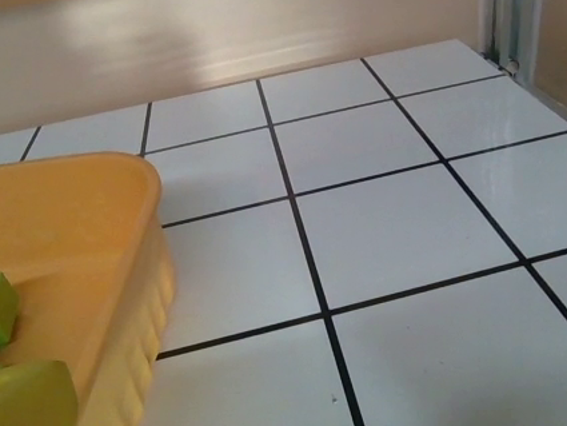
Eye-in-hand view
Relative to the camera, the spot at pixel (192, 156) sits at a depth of 15.4 in.
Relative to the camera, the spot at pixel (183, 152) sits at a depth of 15.6 in.
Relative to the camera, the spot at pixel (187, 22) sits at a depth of 18.1 in.
